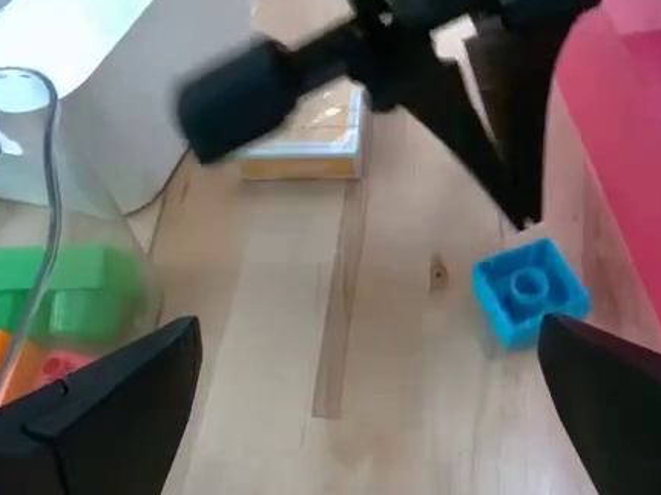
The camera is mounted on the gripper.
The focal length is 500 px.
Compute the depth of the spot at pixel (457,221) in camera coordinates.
23.6 cm

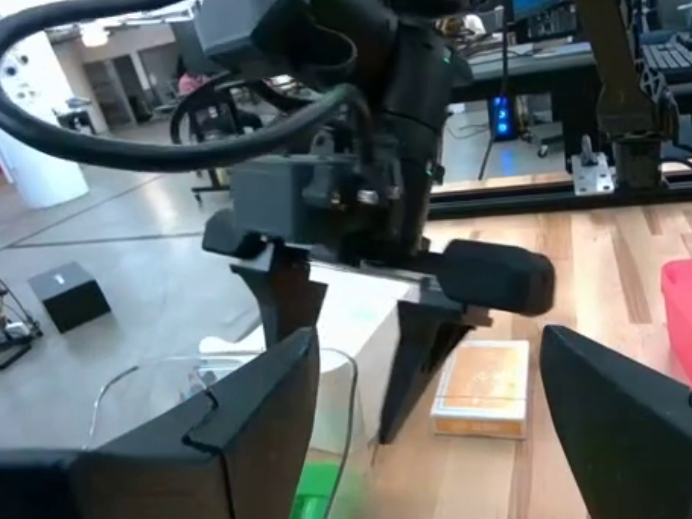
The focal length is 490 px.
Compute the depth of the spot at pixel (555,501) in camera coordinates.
28.3 cm

